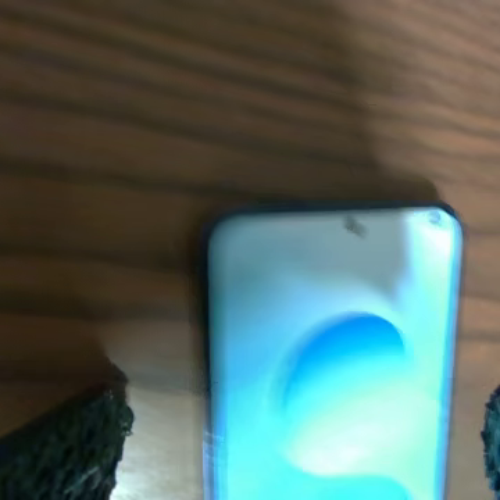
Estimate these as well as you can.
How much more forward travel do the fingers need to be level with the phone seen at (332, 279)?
0.022 meters
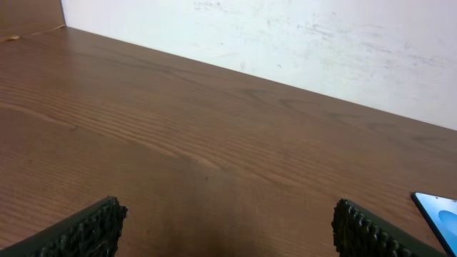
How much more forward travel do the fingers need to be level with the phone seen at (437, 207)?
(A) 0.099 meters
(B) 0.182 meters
(B) 0.182 meters
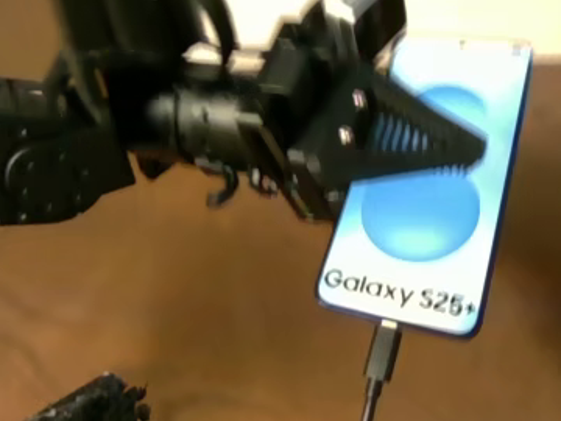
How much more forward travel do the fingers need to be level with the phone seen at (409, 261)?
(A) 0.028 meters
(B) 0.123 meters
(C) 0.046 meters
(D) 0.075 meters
(B) 0.123 meters
